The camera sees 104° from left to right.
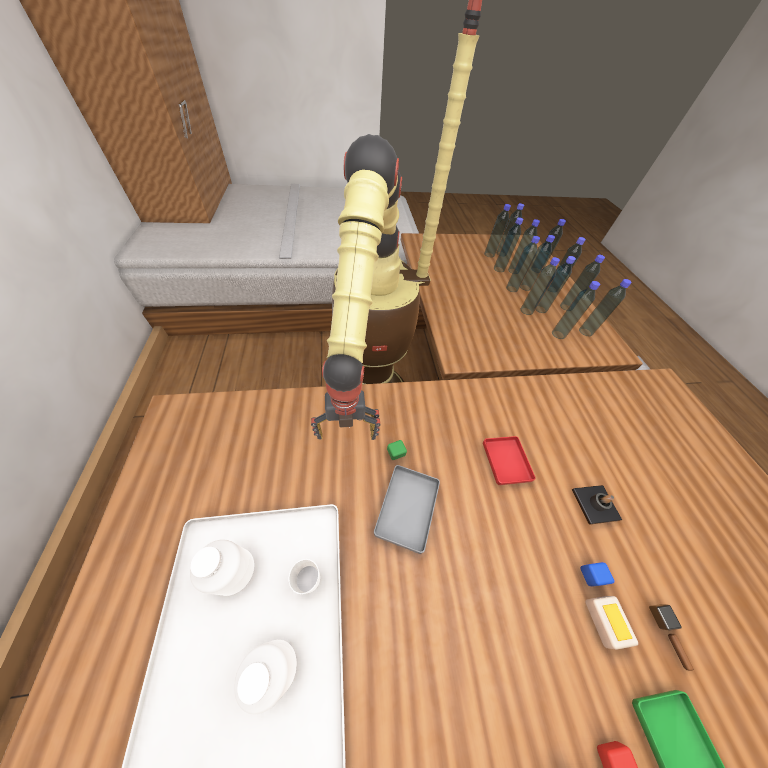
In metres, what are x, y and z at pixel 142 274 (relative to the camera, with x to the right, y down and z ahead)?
(-1.512, -0.686, 1.871)

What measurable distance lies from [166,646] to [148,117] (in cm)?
246.8

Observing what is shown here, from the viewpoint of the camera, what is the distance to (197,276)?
192.1cm

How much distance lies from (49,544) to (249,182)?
2.869 m

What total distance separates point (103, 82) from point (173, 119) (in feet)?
0.988

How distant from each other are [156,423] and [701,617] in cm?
172.0

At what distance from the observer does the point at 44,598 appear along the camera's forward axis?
4.067 ft

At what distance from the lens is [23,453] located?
4.113 ft

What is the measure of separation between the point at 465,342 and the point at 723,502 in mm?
1037

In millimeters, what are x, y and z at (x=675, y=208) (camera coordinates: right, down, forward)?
(2787, -1678, 2856)

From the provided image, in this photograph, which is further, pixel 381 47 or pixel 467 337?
pixel 381 47

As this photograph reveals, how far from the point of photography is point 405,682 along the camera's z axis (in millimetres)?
685

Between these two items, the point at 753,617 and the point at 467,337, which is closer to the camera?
the point at 753,617

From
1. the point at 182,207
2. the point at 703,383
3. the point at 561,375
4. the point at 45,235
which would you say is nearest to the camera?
the point at 561,375

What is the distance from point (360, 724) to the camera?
640 millimetres

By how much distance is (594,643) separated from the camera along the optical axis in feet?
2.469

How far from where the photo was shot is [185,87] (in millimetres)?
1892

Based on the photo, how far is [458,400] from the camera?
3.867 ft

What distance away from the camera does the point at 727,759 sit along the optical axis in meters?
0.649

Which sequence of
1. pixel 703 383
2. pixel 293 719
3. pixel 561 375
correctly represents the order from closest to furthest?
pixel 293 719
pixel 561 375
pixel 703 383

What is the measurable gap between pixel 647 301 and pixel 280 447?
3.720 m

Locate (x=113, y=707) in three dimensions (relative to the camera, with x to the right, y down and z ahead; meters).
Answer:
(-0.570, 0.681, 0.629)
